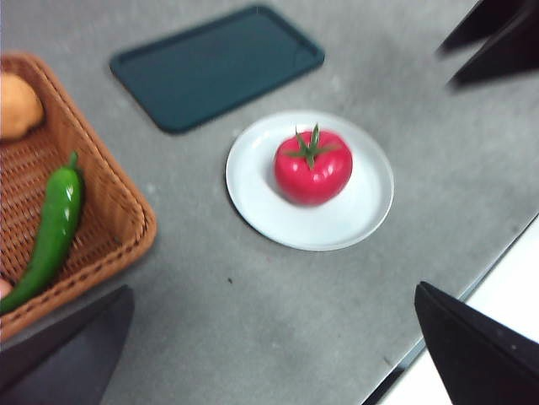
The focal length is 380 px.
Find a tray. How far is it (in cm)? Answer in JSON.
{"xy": [116, 231], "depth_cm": 35.9}
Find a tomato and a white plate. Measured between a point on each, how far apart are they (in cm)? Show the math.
Tomato: pixel (313, 160), depth ≈ 39.0 cm
White plate: pixel (332, 225), depth ≈ 40.9 cm
Gap in the image plane ≈ 7.1 cm
Depth gap = 40.9 - 39.0 = 1.9 cm
Straight-line distance = sqrt(gap in the image plane^2 + depth gap^2) = sqrt(7.1^2 + 1.9^2) = 7.3 cm
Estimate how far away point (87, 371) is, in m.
0.10
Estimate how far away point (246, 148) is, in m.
0.45
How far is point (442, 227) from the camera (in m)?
0.43
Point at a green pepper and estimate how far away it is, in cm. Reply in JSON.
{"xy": [61, 211], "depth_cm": 34.7}
